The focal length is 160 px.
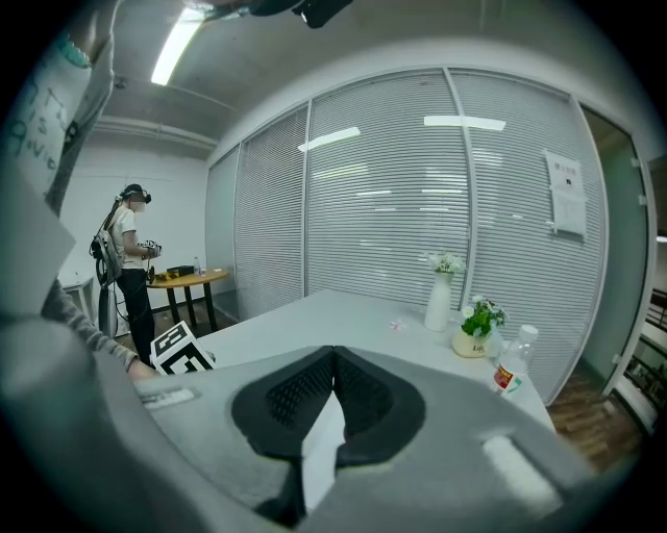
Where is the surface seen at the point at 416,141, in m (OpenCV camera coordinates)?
(0.498, -0.772, 0.748)

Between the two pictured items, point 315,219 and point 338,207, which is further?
point 315,219

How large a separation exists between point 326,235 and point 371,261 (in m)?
0.374

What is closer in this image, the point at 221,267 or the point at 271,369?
the point at 271,369

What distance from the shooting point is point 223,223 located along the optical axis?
1.831 m

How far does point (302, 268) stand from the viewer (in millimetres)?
1235

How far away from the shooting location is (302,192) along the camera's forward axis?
1.144 m

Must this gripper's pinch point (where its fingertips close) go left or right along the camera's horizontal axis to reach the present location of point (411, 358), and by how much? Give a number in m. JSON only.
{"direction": "right", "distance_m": 0.237}

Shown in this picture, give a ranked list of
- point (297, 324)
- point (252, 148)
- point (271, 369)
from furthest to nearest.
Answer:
point (252, 148) > point (297, 324) > point (271, 369)

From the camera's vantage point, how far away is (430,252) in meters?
0.813

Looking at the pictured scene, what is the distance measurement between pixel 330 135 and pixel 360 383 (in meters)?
1.417

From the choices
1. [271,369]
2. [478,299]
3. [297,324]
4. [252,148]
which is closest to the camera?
[271,369]

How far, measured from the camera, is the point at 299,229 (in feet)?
4.000

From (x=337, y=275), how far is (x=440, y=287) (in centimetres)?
69.6

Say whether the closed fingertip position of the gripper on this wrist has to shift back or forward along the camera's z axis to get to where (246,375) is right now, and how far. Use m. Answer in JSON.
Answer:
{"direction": "back", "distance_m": 0.049}

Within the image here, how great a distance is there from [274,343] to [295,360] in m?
0.482

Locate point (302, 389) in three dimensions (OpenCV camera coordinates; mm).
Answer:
(-16, 63, 68)

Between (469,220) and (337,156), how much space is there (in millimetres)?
955

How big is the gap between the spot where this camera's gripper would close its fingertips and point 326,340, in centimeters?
45.1

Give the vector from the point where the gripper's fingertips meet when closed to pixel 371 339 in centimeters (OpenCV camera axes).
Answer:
(13.6, 20.5, 41.2)

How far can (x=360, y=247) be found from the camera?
1.012m

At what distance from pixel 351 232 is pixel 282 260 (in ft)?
2.202

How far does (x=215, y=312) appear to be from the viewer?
2.091m

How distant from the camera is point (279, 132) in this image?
1.230 metres

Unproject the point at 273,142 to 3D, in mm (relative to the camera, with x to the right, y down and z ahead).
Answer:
(-616, -1256, 1279)

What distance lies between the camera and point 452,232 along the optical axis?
2.436 ft

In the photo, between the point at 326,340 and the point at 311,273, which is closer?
the point at 326,340
